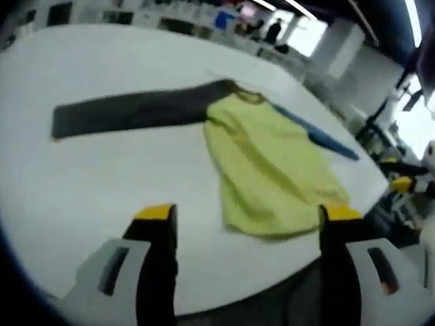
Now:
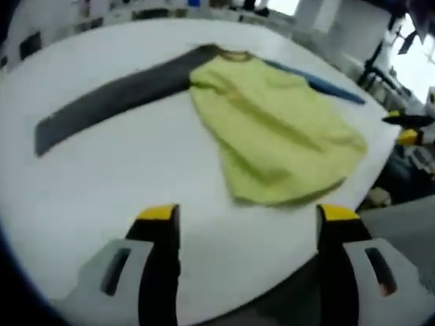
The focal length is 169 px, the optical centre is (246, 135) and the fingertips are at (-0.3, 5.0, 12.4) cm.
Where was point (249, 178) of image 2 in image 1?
[241, 212]
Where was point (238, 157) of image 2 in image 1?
[235, 193]
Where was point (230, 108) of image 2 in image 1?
[236, 148]
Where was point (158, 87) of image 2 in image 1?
[177, 113]
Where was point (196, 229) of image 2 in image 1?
[191, 242]
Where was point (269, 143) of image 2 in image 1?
[263, 186]
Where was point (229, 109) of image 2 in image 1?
[235, 149]
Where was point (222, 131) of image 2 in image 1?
[225, 167]
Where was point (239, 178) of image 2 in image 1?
[233, 210]
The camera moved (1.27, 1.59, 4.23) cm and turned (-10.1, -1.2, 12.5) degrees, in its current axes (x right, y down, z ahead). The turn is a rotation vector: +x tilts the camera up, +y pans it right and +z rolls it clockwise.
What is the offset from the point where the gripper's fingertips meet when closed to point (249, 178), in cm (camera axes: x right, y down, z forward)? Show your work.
In image 1: (241, 212)
Lens distortion: small
With the camera's turn undone = (241, 212) rotated by (10.1, 1.2, -12.5) degrees = (257, 178)
Disparity in x = 257 - 249 = 8 px, too small to triangulate
Estimated depth ≈ 17.8 cm
Right of the camera ≈ 0.3 cm
Down from the camera ≈ 4.7 cm
Offset = (right, down, depth) - fingertips = (0.3, 4.7, 17.8) - (-0.3, 5.0, 12.4) = (0.6, -0.3, 5.4) cm
Is that point where the fingertips would close? no
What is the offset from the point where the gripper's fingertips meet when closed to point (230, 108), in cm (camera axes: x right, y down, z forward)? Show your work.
In image 1: (236, 148)
Lens distortion: too large to triangulate
Estimated depth ≈ 25.5 cm
Right of the camera = (x - centre x) * depth / focal length = (230 - 246) * 25.5 / 169 = -2.4 cm
Down from the camera = (y - centre y) * depth / focal length = (108 - 135) * 25.5 / 169 = -4.1 cm
Offset = (right, down, depth) - fingertips = (-2.4, -4.1, 25.5) - (-0.3, 5.0, 12.4) = (-2.1, -9.1, 13.1) cm
Is that point where the fingertips would close? no
